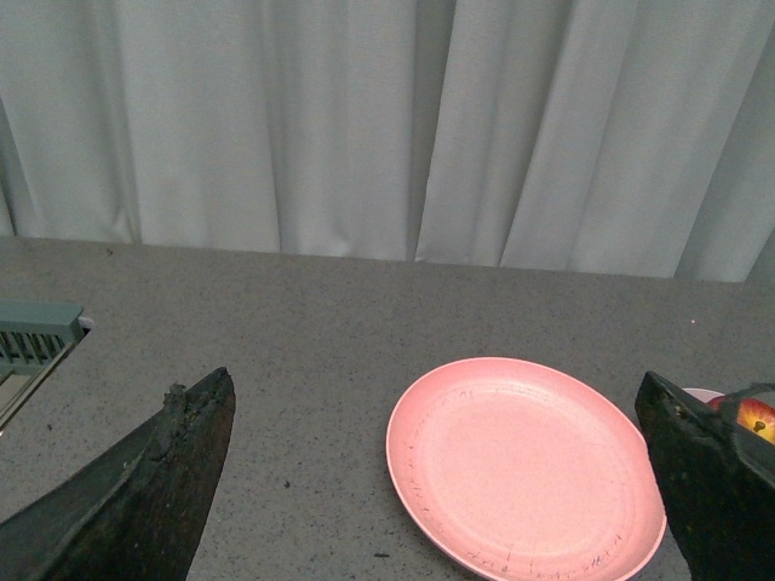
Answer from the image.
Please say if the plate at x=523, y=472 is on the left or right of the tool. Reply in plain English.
Right, judging by the image.
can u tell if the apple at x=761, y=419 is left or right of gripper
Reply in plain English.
Going by the photo, right.
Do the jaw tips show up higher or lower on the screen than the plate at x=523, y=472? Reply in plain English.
The jaw tips are higher in the picture.
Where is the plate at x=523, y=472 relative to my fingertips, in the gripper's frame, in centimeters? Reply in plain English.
You'd move 10.5 centimetres to the right, 26.3 centimetres down and 19.8 centimetres forward.
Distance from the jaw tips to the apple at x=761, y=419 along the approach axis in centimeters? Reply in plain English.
20.5 centimetres from the fingertips.
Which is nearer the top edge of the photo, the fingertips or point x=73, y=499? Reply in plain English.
The fingertips are nearer the top of the photo than point x=73, y=499.
